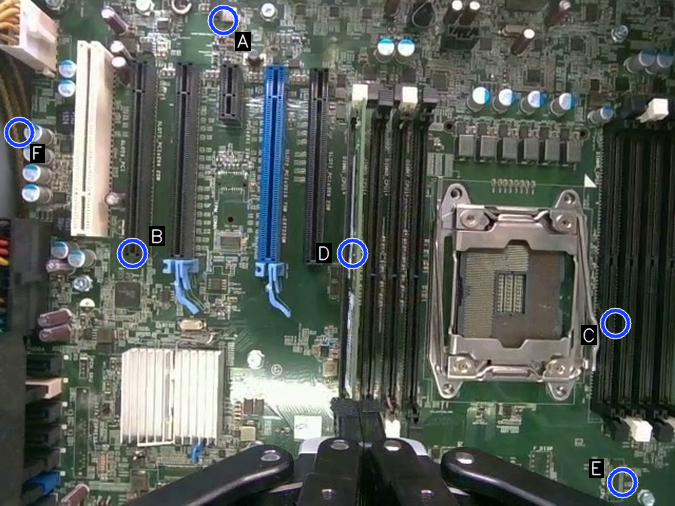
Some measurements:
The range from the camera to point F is 7.5 in.
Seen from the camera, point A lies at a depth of 7.7 in.
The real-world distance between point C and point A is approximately 9.5 in.
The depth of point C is 8.0 in.
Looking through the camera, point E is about 8.1 in away.
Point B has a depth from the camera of 7.3 in.
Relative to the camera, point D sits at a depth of 7.4 in.
